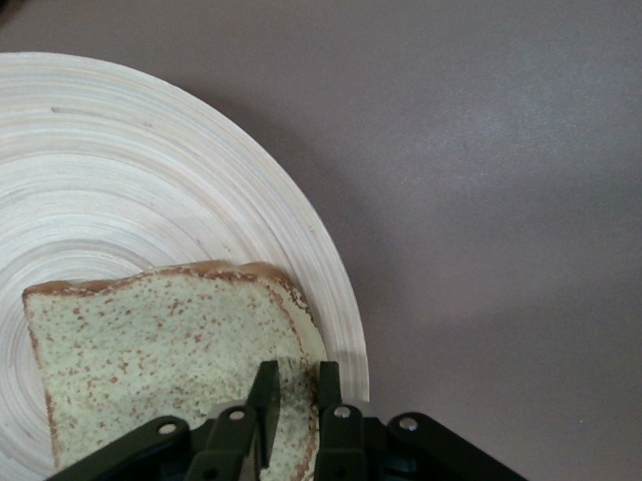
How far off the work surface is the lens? 0.205 metres
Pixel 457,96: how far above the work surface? 0.000 metres
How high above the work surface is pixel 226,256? 0.029 metres
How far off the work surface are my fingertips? 0.046 metres
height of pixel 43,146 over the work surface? 0.031 metres
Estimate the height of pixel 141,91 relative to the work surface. 0.043 metres
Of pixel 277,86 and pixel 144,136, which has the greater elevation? pixel 144,136
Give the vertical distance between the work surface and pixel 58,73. 0.043 metres
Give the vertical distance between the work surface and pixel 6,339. 0.017 metres
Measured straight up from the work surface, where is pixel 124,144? 0.033 metres
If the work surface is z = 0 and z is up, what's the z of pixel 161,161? 0.033 metres
